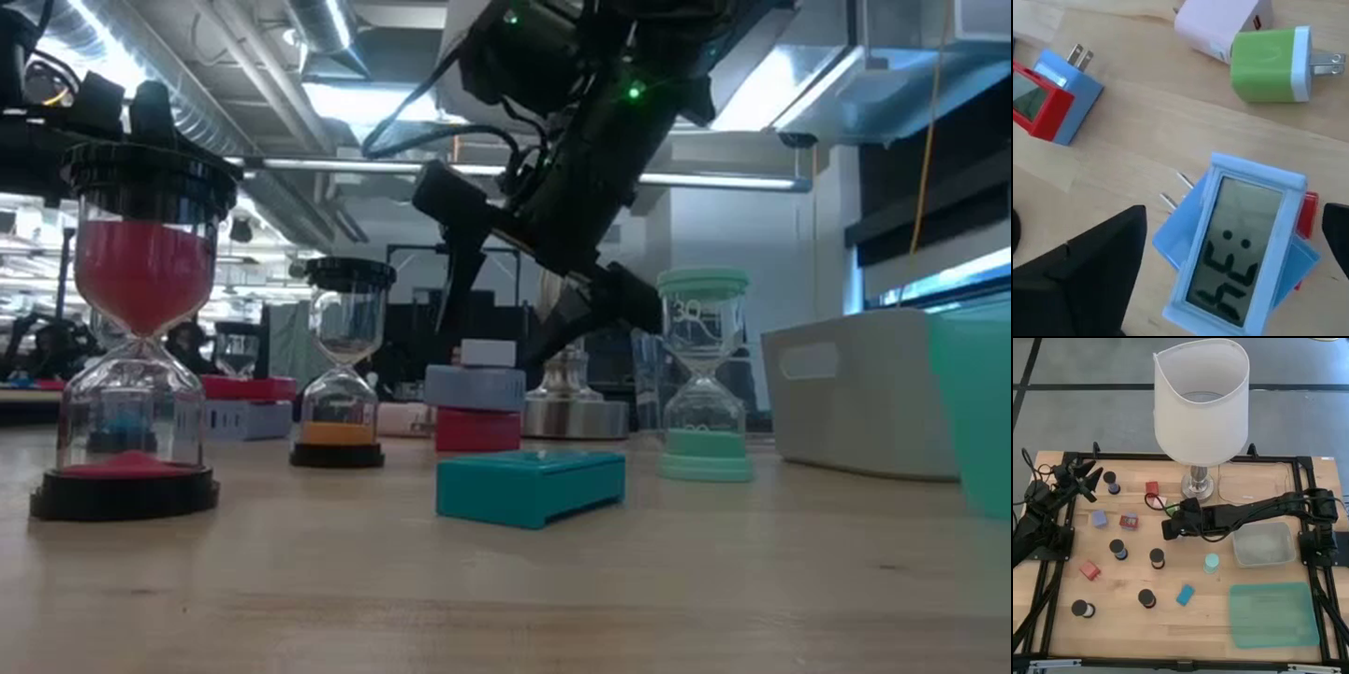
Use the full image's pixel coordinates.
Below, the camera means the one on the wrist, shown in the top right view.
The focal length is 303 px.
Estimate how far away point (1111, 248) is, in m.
0.076
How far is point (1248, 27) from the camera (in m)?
0.171
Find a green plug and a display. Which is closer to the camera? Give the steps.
Green plug: pixel (1272, 63), depth ≈ 14.9 cm
Display: pixel (1240, 245), depth ≈ 10.4 cm
Comparison: 10.4 < 14.9
Answer: display
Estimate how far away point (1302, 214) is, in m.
0.137
